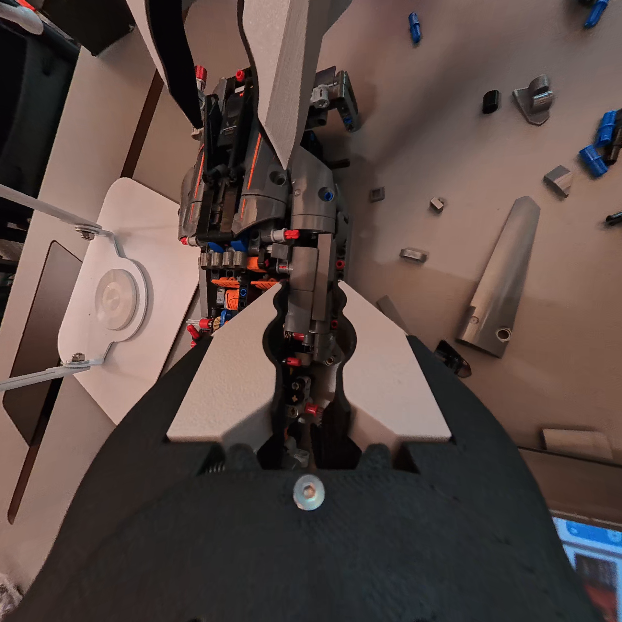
**I'd like to know how much farther pixel x=208, y=314 is than pixel x=275, y=228 from where the camera is. No need to be exact.**
0.05 m

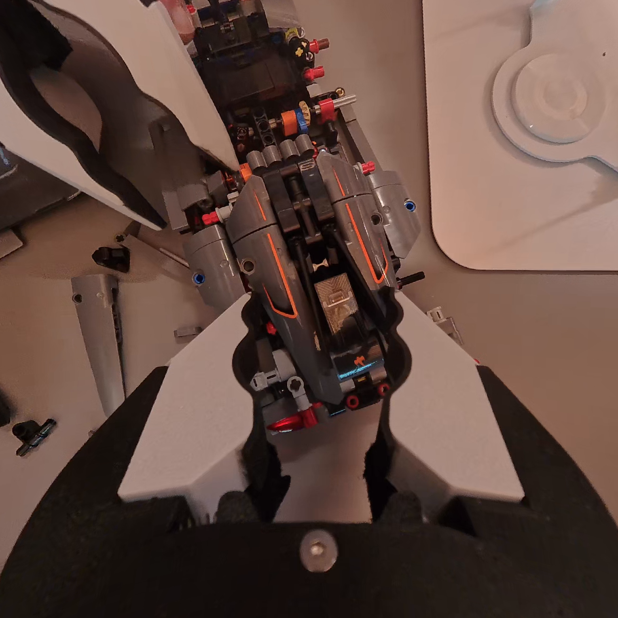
**I'd like to know how much farther pixel x=411, y=244 is than pixel x=422, y=443 from where the camera is. No need to be exact.**
0.10 m

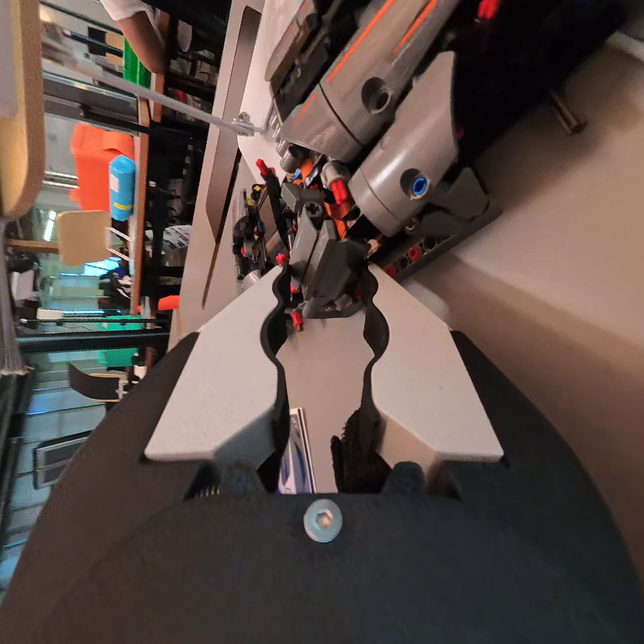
**I'd like to know how much farther pixel x=126, y=94 is than pixel x=230, y=394 from where the camera is. No need to be exact.**
0.91 m

